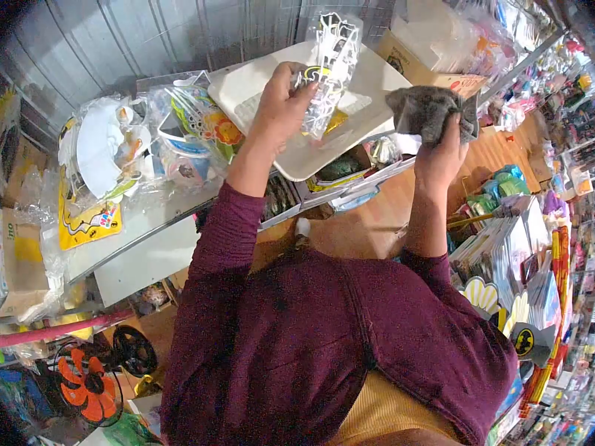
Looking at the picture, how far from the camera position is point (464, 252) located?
0.686m

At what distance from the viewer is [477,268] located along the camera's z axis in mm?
554

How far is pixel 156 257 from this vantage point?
0.761 meters

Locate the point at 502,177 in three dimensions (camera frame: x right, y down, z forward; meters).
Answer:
(1.742, -0.404, 1.329)

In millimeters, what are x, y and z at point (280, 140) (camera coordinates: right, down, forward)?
(-20, -95, 251)

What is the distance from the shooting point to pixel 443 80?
0.339m

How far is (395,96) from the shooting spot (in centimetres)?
27.9

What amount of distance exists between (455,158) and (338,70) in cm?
19.1

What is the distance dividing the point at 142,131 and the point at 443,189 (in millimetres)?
444

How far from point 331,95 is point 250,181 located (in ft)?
0.504

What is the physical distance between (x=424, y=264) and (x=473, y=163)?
226.6 centimetres

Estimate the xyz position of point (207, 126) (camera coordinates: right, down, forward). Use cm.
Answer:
(-13.8, -14.6, 30.7)

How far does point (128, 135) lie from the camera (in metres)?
0.254

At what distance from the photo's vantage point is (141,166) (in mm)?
281

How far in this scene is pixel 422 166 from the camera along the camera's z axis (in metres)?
0.274

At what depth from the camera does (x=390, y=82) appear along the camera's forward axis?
41.2 centimetres
